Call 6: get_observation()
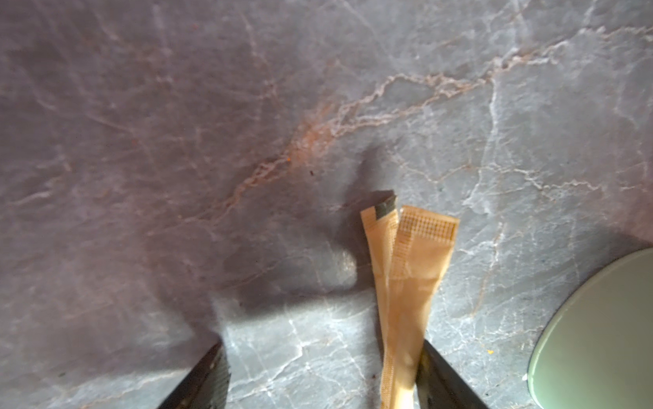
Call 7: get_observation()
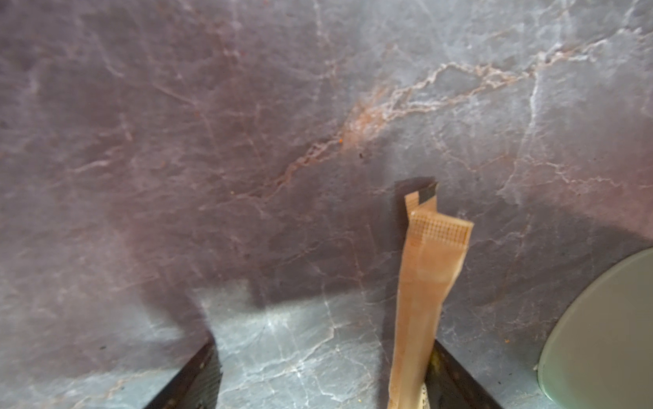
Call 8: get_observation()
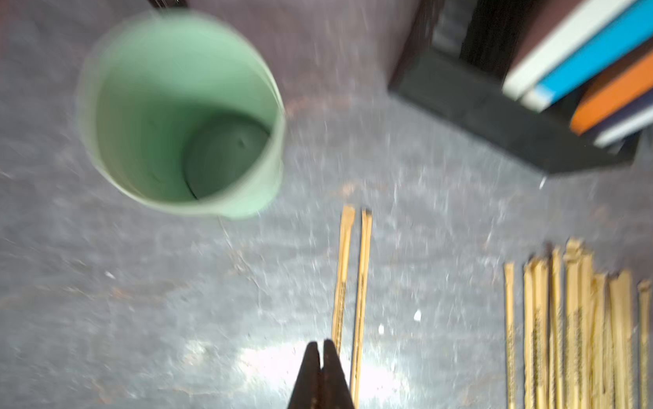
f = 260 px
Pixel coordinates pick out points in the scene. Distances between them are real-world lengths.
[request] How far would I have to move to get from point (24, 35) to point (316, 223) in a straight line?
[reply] 36.5 cm
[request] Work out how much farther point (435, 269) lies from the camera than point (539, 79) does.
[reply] 9.0 cm
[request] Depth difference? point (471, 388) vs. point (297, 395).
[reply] 26.4 cm
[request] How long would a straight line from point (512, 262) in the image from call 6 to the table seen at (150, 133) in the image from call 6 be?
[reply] 13.9 cm
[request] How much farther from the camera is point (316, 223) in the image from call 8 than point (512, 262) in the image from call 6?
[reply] 19.8 cm
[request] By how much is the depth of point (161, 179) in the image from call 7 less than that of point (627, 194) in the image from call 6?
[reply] 4.6 cm
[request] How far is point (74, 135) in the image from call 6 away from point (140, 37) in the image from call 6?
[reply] 2.8 cm
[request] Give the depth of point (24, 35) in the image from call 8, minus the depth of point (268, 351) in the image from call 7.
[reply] 17.1 cm
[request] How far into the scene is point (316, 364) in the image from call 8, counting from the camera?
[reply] 8.1 cm
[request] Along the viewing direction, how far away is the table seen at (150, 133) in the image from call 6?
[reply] 6.8 cm
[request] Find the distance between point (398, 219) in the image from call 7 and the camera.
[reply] 9.4 cm
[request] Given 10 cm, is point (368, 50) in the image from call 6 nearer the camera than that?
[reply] Yes
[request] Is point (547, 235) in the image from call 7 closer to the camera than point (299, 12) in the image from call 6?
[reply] No
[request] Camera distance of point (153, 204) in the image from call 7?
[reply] 7.3 cm
